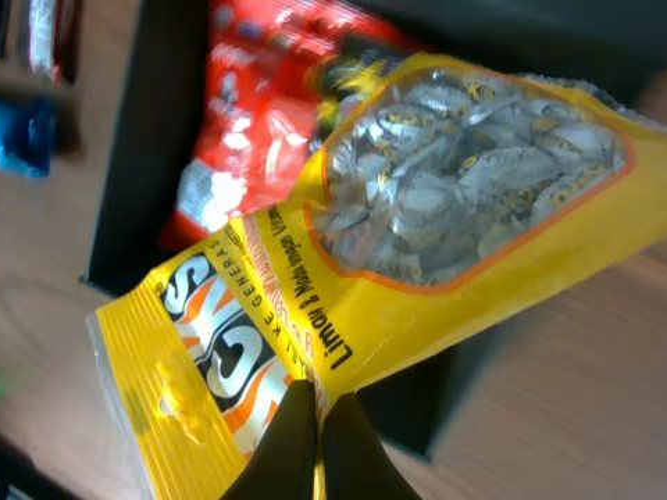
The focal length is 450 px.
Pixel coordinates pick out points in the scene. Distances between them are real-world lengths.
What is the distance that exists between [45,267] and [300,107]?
255 mm

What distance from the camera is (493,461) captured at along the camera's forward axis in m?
0.28

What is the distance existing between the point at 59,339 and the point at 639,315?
400 mm

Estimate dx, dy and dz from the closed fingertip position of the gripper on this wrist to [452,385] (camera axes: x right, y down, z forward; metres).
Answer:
(0.076, 0.048, 0.183)

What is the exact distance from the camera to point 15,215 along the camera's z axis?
330 millimetres

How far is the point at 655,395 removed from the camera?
0.25 meters

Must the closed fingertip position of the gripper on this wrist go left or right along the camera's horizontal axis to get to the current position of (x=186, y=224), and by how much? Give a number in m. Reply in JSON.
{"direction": "left", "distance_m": 0.081}

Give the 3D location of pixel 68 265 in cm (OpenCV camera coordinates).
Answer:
(-20.0, 1.2, 33.0)

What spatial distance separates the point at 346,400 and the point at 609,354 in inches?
8.85

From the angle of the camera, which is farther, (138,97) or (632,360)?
(632,360)

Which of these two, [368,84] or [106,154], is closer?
[368,84]

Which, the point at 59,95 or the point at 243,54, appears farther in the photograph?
the point at 59,95

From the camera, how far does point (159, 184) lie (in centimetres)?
24.4

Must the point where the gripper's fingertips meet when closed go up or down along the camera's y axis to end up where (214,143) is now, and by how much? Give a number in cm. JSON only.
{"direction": "up", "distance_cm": 9.2}

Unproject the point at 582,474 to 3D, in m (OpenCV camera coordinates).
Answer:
(0.147, 0.133, 0.273)

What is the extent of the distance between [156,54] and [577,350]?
26.7 centimetres

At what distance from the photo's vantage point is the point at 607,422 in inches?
10.28

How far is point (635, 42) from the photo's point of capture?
21.1 centimetres

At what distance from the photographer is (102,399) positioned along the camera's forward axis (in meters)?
0.36

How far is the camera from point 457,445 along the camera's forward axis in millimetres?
288

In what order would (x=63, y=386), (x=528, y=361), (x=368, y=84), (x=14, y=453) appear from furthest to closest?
1. (x=14, y=453)
2. (x=63, y=386)
3. (x=528, y=361)
4. (x=368, y=84)

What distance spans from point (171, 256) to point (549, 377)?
0.761 feet

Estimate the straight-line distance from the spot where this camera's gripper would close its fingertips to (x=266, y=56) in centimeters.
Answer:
18.2

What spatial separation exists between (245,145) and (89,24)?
14.8 cm

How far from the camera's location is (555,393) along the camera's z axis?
0.26m

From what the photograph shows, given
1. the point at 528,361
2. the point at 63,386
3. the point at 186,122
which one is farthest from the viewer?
the point at 63,386

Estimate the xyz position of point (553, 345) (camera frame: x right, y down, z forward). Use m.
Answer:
(0.123, 0.053, 0.257)
